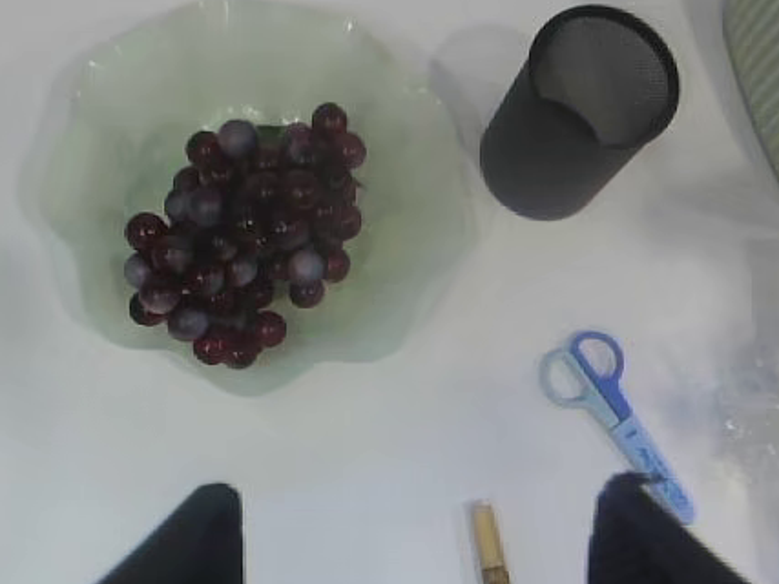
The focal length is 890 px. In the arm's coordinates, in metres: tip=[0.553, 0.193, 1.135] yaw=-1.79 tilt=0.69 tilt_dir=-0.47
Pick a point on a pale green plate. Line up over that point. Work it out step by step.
Pale green plate: at (221, 59)
Going straight down, the gripper lands at: (266, 569)
Offset right in the picture ~ -0.041 m
Offset up in the picture ~ 0.276 m
Picture right, in the arm's axes = (cos(yaw), sin(yaw)) = (cos(-1.79), sin(-1.79)) = (-0.217, -0.976)
Picture up, in the arm's axes = (-sin(yaw), cos(yaw)) = (0.976, -0.217)
Move = offset right * picture right + offset up * picture up = -0.041 * (-0.217, -0.976) + 0.276 * (0.976, -0.217) = (0.278, -0.020) m
Goal = tip + move = (0.553, 0.193) + (0.278, -0.020) = (0.831, 0.173) m
Length of the move = sqrt(0.278**2 + (-0.020)**2) = 0.279 m
Lined up already (within 0.02 m)? 0.279 >= 0.02, so no
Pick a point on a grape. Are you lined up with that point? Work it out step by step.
Grape: at (143, 229)
Going straight down, the gripper lands at: (266, 569)
Offset right in the picture ~ -0.070 m
Offset up in the picture ~ 0.151 m
Picture right, in the arm's axes = (cos(yaw), sin(yaw)) = (cos(-1.79), sin(-1.79)) = (-0.217, -0.976)
Picture up, in the arm's axes = (-sin(yaw), cos(yaw)) = (0.976, -0.217)
Move = offset right * picture right + offset up * picture up = -0.070 * (-0.217, -0.976) + 0.151 * (0.976, -0.217) = (0.163, 0.036) m
Goal = tip + move = (0.553, 0.193) + (0.163, 0.036) = (0.716, 0.229) m
Length of the move = sqrt(0.163**2 + 0.036**2) = 0.167 m
Lined up (within 0.02 m)? 0.167 >= 0.02, so no
